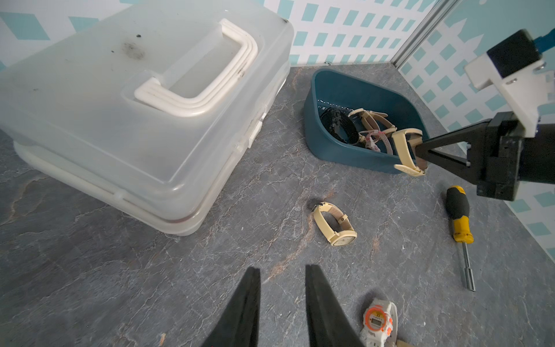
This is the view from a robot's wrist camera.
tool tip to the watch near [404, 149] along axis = 20.3 cm
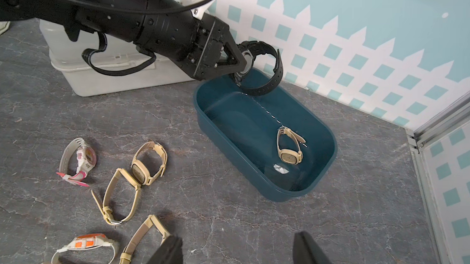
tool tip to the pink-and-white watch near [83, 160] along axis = 18.5 cm
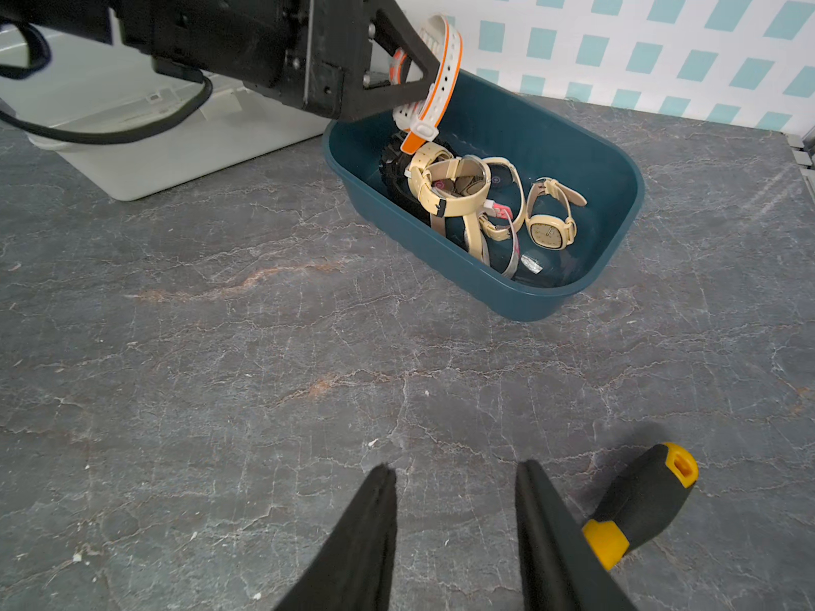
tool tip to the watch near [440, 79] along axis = 19.5 cm
